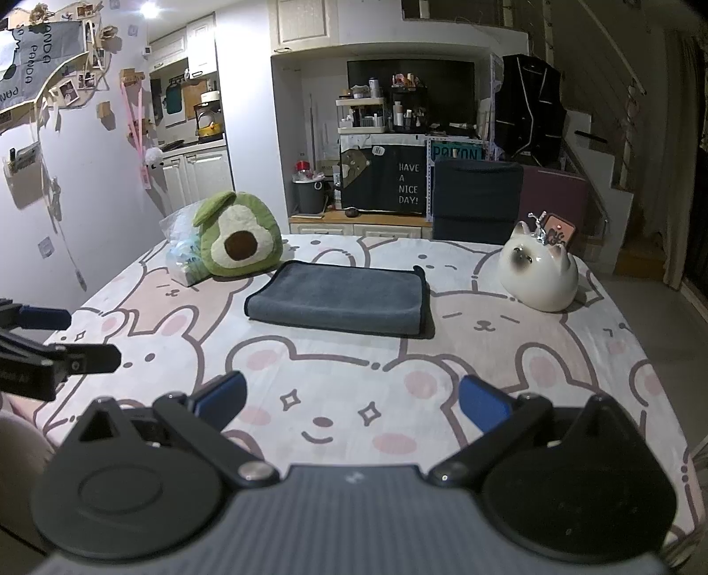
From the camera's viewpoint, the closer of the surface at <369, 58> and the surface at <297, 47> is the surface at <297, 47>.
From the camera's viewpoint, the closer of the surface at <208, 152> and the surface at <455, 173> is the surface at <455, 173>.
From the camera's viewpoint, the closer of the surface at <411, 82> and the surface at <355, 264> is the surface at <355, 264>.
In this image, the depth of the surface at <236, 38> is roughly 1.64 m.
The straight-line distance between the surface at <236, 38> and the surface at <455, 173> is 1.86 m.
